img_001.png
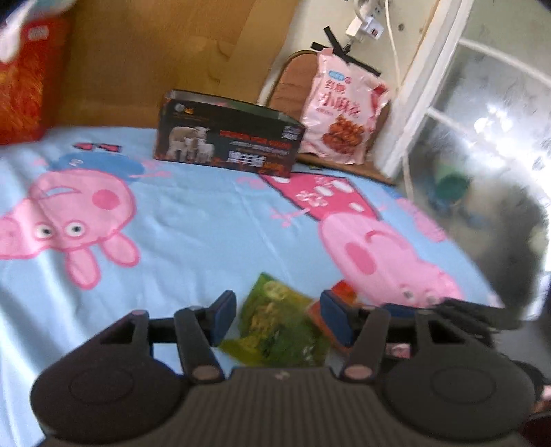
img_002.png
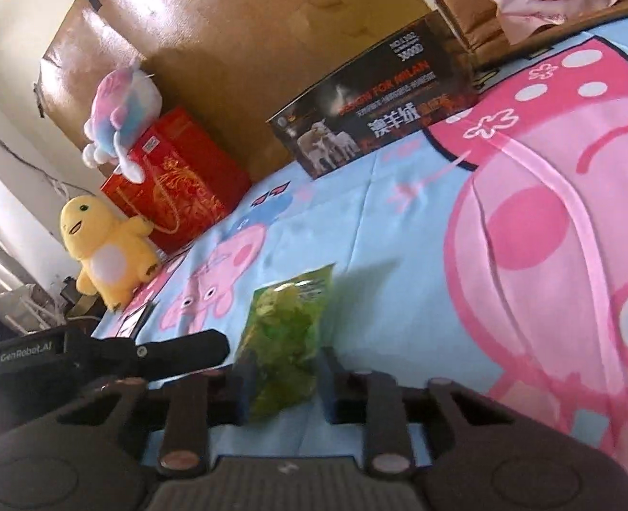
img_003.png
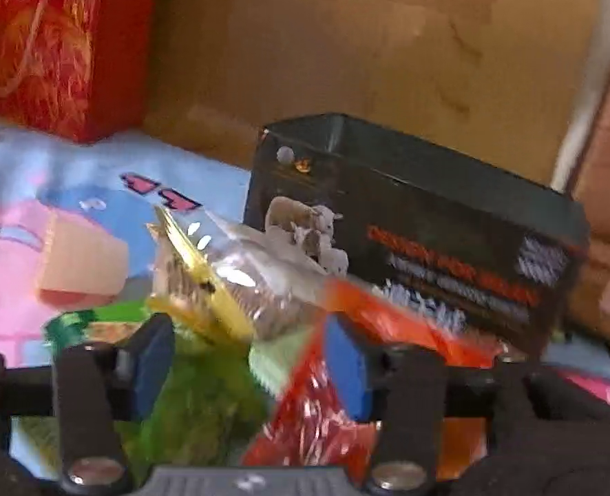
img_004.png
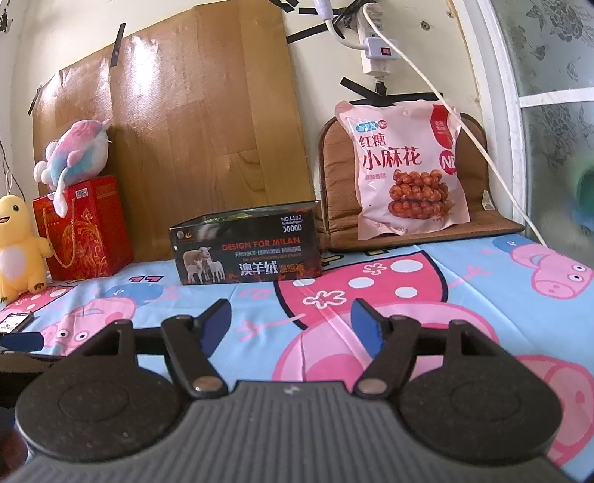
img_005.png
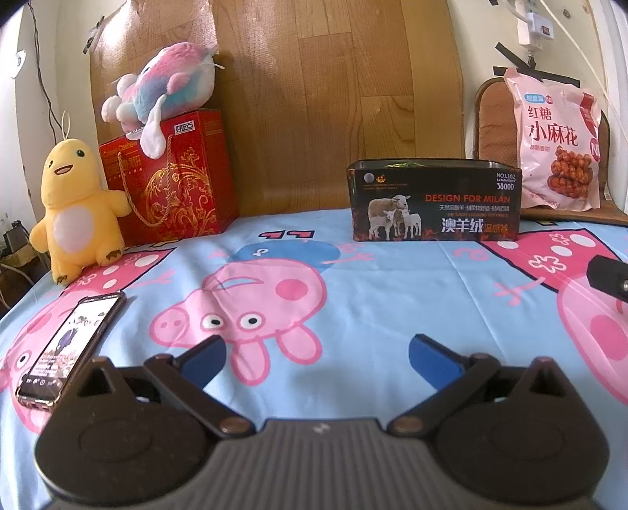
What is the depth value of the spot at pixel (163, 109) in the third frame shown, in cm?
53.0cm.
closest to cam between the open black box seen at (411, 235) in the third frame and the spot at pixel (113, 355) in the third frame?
The spot at pixel (113, 355) in the third frame.
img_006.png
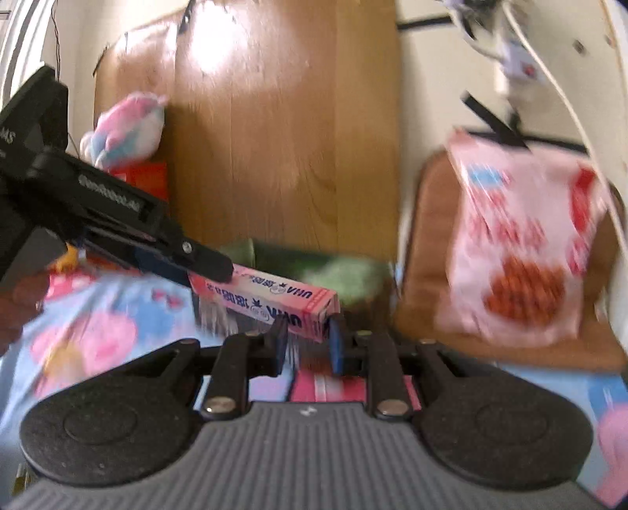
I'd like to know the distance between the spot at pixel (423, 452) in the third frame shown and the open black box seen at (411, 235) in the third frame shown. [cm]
21.8cm.
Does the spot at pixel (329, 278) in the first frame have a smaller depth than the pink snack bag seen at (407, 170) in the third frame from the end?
Yes.
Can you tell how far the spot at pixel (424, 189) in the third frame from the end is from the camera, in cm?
39.9cm.
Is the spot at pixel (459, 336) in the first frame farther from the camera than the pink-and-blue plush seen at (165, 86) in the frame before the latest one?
No.
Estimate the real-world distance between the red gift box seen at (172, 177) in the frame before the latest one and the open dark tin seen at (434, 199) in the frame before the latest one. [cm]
35.9cm.
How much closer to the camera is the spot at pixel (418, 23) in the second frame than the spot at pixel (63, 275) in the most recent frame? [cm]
20.1cm.
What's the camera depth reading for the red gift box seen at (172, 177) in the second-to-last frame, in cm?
38.1cm.
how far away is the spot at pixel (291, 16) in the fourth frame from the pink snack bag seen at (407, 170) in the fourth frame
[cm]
38.7cm.
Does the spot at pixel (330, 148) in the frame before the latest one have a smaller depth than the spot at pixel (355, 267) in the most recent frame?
No.
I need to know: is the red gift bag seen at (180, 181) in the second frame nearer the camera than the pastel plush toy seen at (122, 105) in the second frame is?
No.
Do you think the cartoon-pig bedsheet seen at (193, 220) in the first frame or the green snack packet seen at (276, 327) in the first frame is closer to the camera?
The green snack packet.
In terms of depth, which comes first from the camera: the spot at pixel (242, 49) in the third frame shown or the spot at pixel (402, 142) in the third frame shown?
The spot at pixel (402, 142) in the third frame shown.
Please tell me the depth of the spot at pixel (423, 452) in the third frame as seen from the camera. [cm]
6.5cm.
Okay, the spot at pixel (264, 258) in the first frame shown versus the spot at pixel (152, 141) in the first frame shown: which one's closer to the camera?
The spot at pixel (264, 258) in the first frame shown.
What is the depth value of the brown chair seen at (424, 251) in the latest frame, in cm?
38.4cm.
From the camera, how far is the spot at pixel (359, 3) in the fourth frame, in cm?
37.1cm.
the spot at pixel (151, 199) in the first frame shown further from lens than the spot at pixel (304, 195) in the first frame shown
No.
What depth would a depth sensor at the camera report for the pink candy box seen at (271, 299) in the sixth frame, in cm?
14.7cm.
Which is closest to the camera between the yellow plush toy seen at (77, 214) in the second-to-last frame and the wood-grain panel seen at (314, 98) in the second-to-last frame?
The yellow plush toy.
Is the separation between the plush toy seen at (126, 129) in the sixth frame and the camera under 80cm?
Yes.
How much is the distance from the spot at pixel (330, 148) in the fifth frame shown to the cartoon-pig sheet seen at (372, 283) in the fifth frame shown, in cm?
30.1cm.
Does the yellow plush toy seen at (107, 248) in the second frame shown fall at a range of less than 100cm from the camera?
Yes.
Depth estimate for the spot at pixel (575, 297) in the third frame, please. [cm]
34.0cm.
